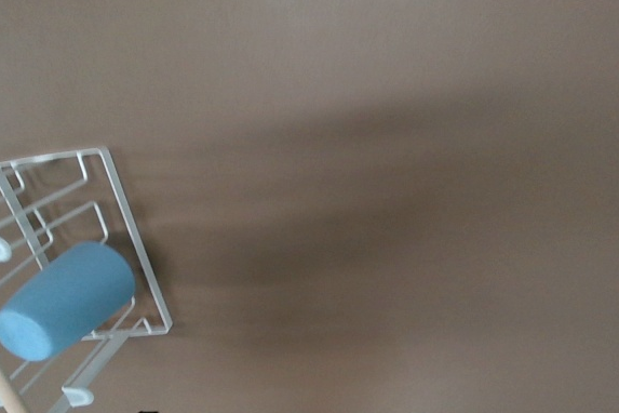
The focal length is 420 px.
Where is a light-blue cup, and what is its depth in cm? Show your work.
Pixel: (84, 287)
Edge pixels: (40, 272), (87, 333)
Span in pixels = √((87 - 40)² + (333 - 272)²) = 77 px
Physical span ≈ 7.1 cm
Depth = focal length × physical span / span in pixels = 420 × 7.1 / 77 = 38.7 cm
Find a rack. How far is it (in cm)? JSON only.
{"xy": [61, 200], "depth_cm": 45.7}
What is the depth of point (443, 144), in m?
0.388
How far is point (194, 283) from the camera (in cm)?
49.1
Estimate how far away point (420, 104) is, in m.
0.374
